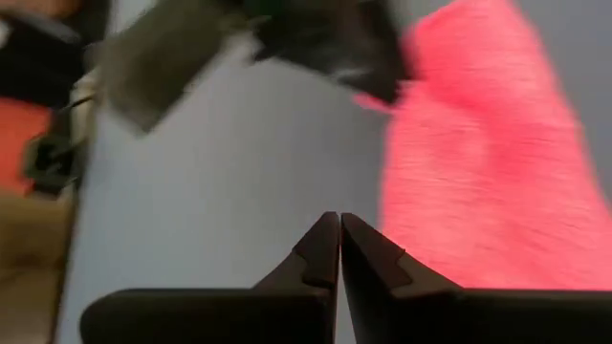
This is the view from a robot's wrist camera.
<question>farther from camera: the point at 197,223 than the point at 351,211?</question>
<answer>Yes.</answer>
<question>farther from camera: the point at 78,139 than the point at 208,18?</question>
<answer>Yes.</answer>
<question>farther from camera: the point at 342,165 than the point at 358,18?</question>
<answer>Yes.</answer>
<question>Checking: how far is the point at 373,177 from my camera right now? Answer in a sentence.</question>
<answer>The depth of the point at 373,177 is 20.1 centimetres.</answer>
<question>dist the point at 208,18 to the point at 342,165? Answer in a sentence.</question>
<answer>The straight-line distance between the point at 208,18 and the point at 342,165 is 14.4 centimetres.</answer>
<question>Kindly provide the distance between the point at 358,18 and the point at 197,223. Answer in a sentence.</question>
<answer>The real-world distance between the point at 358,18 and the point at 197,223 is approximately 21.1 centimetres.</answer>
<question>Please estimate how far the point at 351,211 lies from the point at 78,139. Answer in a sentence.</question>
<answer>The direct distance between the point at 351,211 and the point at 78,139 works out to 38.1 centimetres.</answer>
